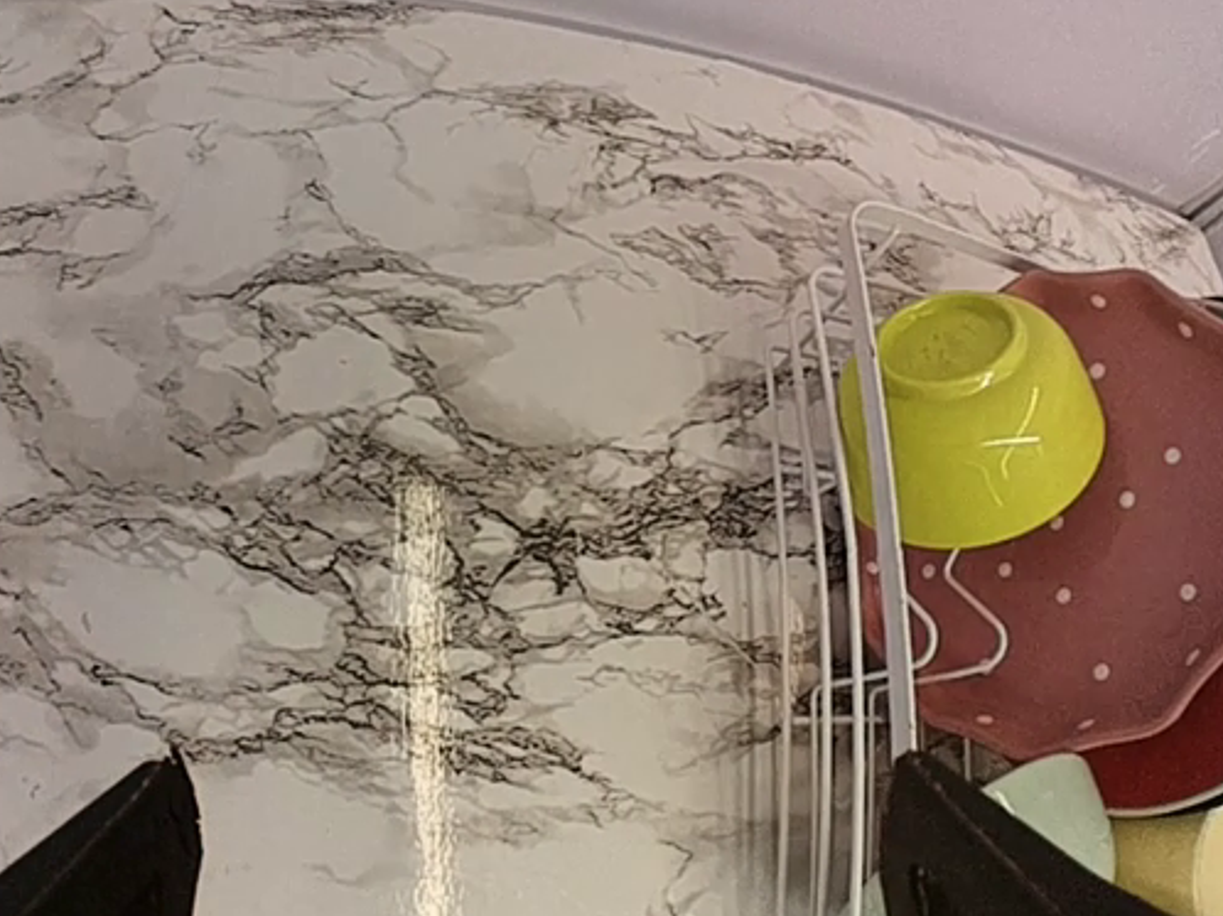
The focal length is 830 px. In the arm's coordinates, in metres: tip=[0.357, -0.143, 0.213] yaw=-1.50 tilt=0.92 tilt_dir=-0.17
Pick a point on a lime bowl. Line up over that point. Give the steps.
Lime bowl: at (990, 399)
Where the gripper would land: (370, 780)
Gap right in the image ≈ 0.181 m
Gap up in the image ≈ 0.108 m
Image right, in the arm's axes = (cos(yaw), sin(yaw)) = (cos(-1.50), sin(-1.50)) = (0.071, -0.997)
Image up, in the arm's axes = (-sin(yaw), cos(yaw)) = (0.997, 0.071)
Move = gap right × image right + gap up × image up = 0.181 × (0.071, -0.997) + 0.108 × (0.997, 0.071) = (0.121, -0.173) m
New position = tip + move = (0.357, -0.143) + (0.121, -0.173) = (0.478, -0.316) m
Distance to move = √(0.121² + (-0.173)²) = 0.211 m
Already lined up (within 0.02 m)? 0.211 ≥ 0.02, so no
